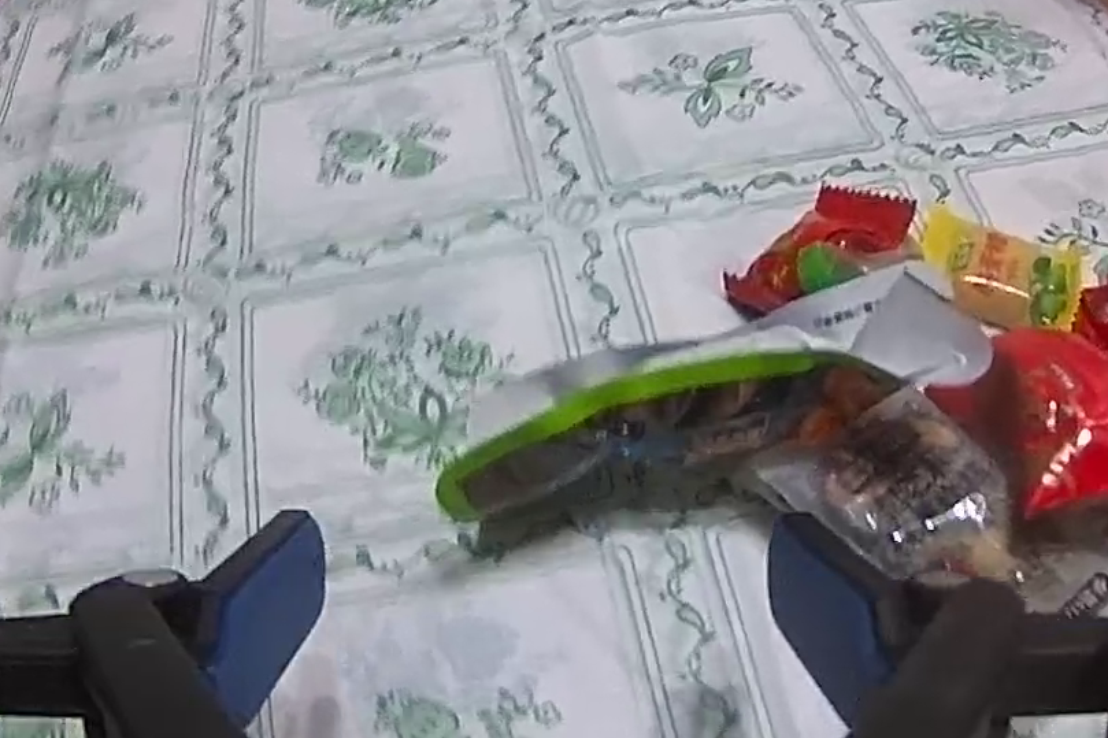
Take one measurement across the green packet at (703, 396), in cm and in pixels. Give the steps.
Real size ≈ 10.7 cm
Opposite edges: (441, 473), (971, 319)
Apparent size = √((971 − 441)² + (473 − 319)²) = 552 px
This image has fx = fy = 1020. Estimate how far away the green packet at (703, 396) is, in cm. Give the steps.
Distance from the camera = focal length × real size / apparent size = 1020 × 10.7 / 552 = 19.8 cm
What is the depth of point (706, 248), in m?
0.267
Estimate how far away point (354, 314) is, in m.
0.263
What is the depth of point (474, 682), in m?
0.200
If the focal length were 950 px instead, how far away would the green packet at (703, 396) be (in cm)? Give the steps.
Distance from the camera = focal length × real size / apparent size = 950 × 10.7 / 552 = 18.4 cm
